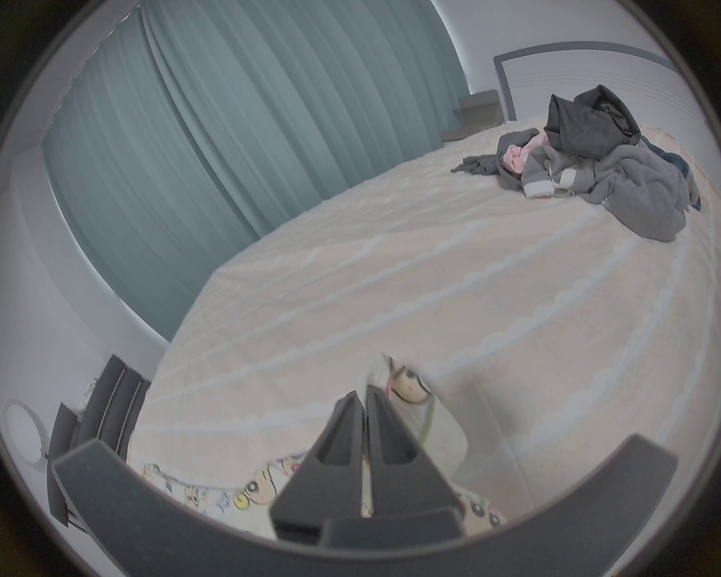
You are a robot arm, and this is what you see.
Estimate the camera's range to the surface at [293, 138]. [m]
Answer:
The distance from the camera to the surface at [293, 138] comes out to 0.879 meters.
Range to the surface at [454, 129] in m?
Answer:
From the lens, the surface at [454, 129] is about 1.097 meters away.
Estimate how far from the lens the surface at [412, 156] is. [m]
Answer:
The depth of the surface at [412, 156] is 1.105 meters.
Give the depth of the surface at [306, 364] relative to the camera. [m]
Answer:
The estimated depth of the surface at [306, 364] from the camera is 0.211 meters.
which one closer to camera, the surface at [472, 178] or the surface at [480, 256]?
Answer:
Checking the surface at [472, 178] against the surface at [480, 256], the one with less depth is the surface at [480, 256].
